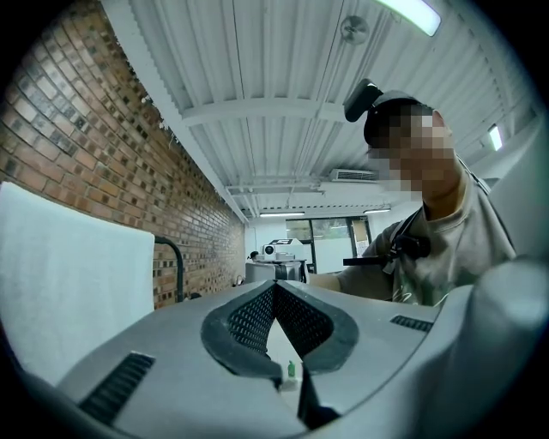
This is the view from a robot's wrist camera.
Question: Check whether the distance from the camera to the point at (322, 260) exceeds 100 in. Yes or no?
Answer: yes

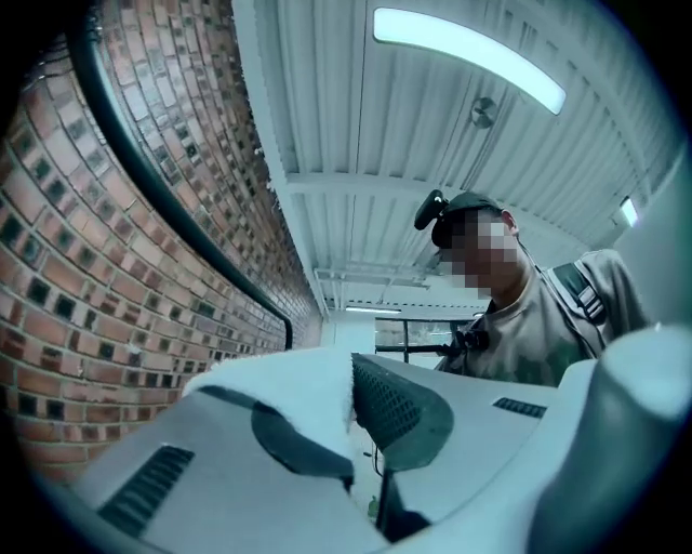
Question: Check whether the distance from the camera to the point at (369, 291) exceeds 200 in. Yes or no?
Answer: no

